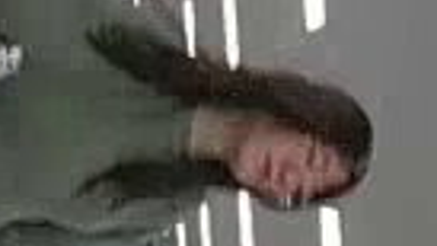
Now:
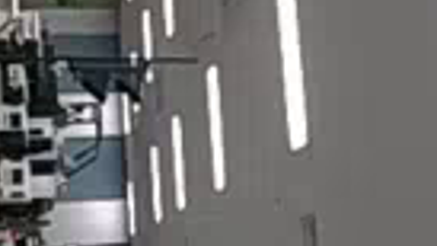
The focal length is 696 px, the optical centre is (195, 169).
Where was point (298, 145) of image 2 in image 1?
[314, 26]
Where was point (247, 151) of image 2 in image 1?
[261, 34]
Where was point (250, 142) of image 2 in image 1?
[265, 24]
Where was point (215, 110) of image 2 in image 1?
out of view
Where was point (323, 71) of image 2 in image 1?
out of view
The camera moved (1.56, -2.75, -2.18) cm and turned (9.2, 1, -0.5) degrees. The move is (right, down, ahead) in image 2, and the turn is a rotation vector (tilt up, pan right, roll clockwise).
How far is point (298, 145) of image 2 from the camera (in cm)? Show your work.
Match in image 1: (314, 26)
Lens distortion: small
Without the rotation = (314, 26) rotated by (-9.2, -1, 0.5) degrees = (300, 141)
Parallax in y = 141 − 145 = -4 px, too small to triangulate
Depth by eye ≈ 467.5 cm
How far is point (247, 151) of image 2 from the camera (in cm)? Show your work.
Match in image 1: (261, 34)
Lens distortion: small
Without the rotation = (261, 34) rotated by (-9.2, -1, 0.5) degrees = (248, 148)
Parallax in y = 148 − 151 = -3 px, too small to triangulate
Depth by eye ≈ 602.3 cm
